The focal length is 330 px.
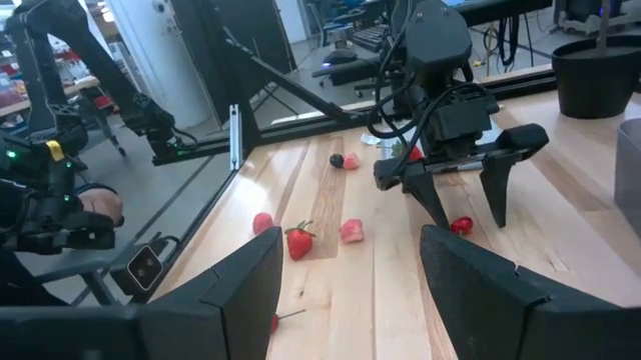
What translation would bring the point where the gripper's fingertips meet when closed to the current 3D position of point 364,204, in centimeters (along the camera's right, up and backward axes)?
(5.0, -1.4, -34.8)

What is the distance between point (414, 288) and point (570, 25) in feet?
15.91

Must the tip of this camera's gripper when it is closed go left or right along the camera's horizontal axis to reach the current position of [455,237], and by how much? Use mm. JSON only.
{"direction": "right", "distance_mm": 28}

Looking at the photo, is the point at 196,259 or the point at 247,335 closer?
the point at 247,335

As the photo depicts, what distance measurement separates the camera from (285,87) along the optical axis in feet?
2.27

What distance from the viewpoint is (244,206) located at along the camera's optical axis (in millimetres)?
538

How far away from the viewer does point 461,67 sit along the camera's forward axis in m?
0.32

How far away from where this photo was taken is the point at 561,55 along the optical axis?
0.53 meters

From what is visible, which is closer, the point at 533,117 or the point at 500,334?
the point at 500,334

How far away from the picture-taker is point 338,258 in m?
0.38

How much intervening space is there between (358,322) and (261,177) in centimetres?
37.7

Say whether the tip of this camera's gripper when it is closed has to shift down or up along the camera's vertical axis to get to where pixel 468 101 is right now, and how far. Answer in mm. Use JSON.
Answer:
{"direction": "up", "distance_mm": 95}

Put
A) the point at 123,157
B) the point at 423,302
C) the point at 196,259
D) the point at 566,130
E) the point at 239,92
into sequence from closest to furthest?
the point at 423,302
the point at 196,259
the point at 566,130
the point at 239,92
the point at 123,157

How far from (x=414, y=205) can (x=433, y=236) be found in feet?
1.12

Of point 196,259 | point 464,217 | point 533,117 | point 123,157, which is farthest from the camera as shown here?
point 123,157

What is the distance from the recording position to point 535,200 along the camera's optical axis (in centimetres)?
37.7

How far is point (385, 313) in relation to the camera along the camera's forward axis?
299 mm

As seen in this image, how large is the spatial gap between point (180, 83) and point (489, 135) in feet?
12.84

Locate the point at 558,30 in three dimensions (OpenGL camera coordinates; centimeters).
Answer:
(285.5, 181.6, -388.5)

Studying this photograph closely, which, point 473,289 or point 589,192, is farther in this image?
point 589,192

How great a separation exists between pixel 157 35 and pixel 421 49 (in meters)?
4.04

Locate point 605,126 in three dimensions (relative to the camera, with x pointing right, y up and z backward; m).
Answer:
(0.417, 0.081, -0.474)

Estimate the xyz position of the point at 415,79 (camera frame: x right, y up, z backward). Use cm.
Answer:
(10.1, 11.0, -35.0)

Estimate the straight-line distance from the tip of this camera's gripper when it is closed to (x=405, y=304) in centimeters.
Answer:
22.6

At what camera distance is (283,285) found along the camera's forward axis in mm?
362

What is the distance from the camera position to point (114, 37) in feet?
11.72

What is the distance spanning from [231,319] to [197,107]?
4225 mm
